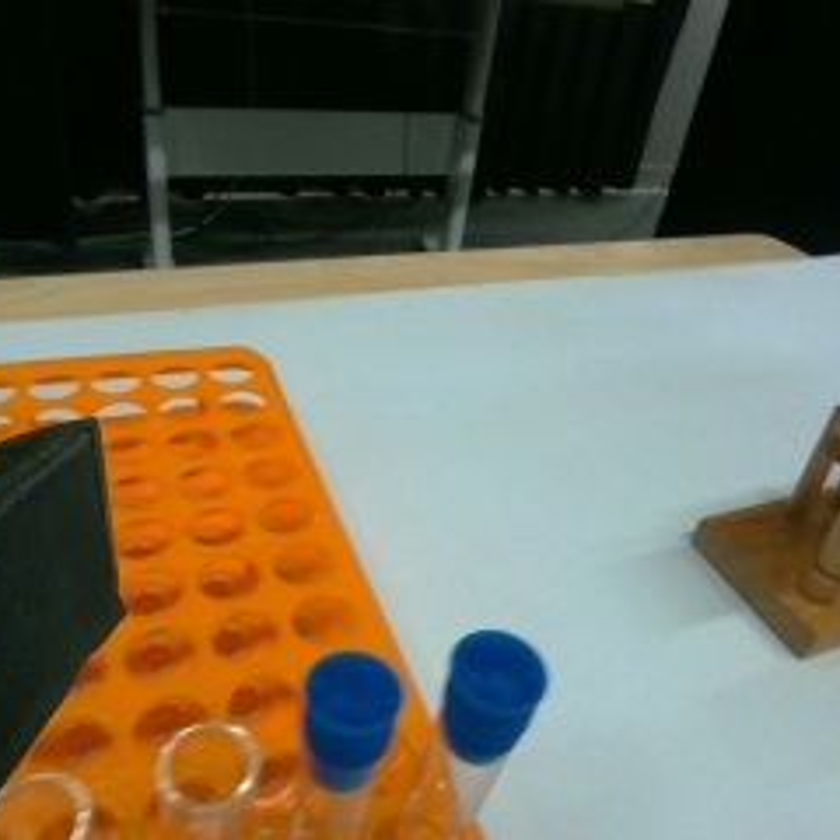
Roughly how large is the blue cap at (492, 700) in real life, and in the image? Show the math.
Physical size ~ 2.0 cm
Edges: (481, 760), (505, 636)
Size in pixels = sqrt((505 - 481)**2 + (760 - 636)**2) = 126 px
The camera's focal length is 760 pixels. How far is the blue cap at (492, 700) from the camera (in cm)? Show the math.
Distance = focal length * physical size / size in pixels = 760 * 2.0 / 126 = 12.1 cm
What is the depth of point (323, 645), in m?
0.209
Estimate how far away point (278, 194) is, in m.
2.279
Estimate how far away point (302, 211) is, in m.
2.245
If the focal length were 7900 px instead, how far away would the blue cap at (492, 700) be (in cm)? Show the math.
Distance = focal length * physical size / size in pixels = 7900 * 2.0 / 126 = 125.4 cm
